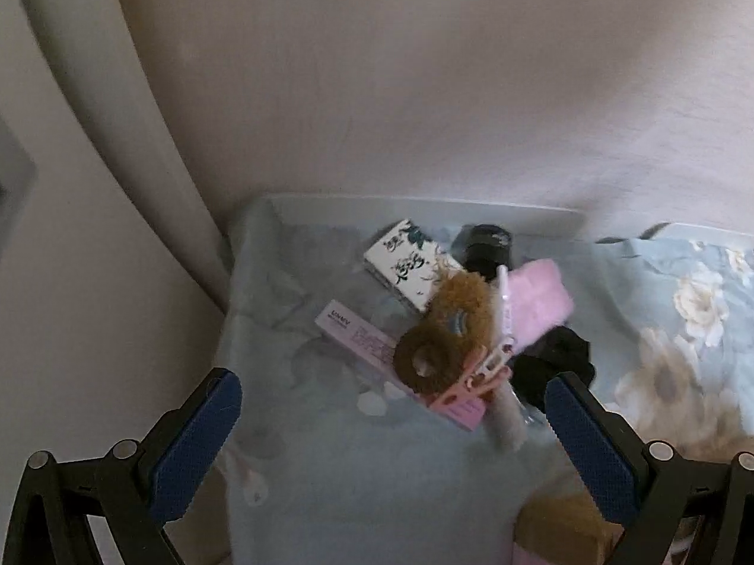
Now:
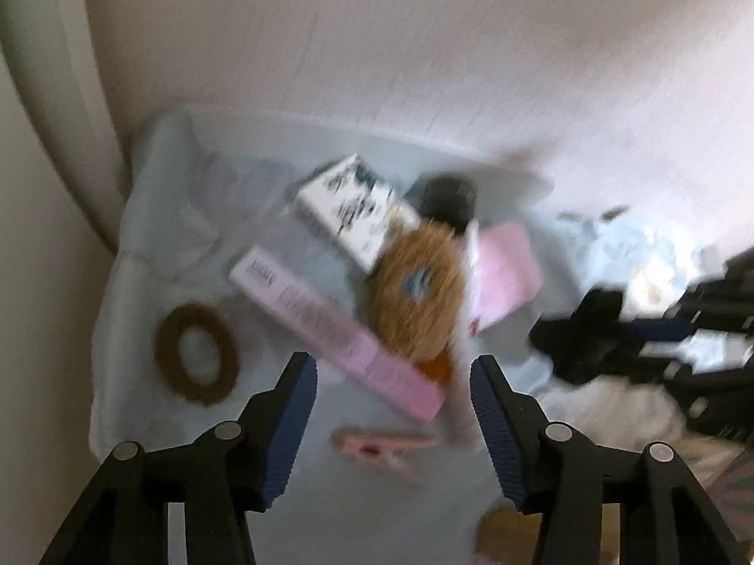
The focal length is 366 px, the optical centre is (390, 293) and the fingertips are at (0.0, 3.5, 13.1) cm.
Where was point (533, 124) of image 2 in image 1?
[553, 170]
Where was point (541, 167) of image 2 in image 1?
[568, 204]
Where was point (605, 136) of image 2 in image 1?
[624, 166]
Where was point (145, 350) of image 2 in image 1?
[257, 381]
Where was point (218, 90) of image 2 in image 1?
[290, 180]
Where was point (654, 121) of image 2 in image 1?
[667, 144]
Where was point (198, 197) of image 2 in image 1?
[286, 263]
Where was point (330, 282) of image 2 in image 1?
[393, 322]
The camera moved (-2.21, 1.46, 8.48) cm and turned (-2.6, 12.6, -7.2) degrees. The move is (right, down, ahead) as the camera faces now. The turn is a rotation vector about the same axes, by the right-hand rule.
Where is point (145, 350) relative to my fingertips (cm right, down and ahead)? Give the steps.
In image 1: (257, 381)
Lens distortion: too large to triangulate
Depth ≈ 14.7 cm
Right of the camera ≈ -12.0 cm
Down from the camera ≈ 2.8 cm
Offset = (right, down, depth) - fingertips = (-12.0, 2.8, 14.7) - (0.0, 3.5, 13.1) = (-12.0, -0.7, 1.6) cm
Between the fingers? no
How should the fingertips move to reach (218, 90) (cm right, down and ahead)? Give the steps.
In image 1: (290, 180)
Lens distortion: too large to triangulate
Depth ≈ 16.2 cm
Right of the camera ≈ -9.5 cm
Down from the camera ≈ -11.2 cm
Offset = (right, down, depth) - fingertips = (-9.5, -11.2, 16.2) - (0.0, 3.5, 13.1) = (-9.5, -14.7, 3.1) cm
Between the fingers? no
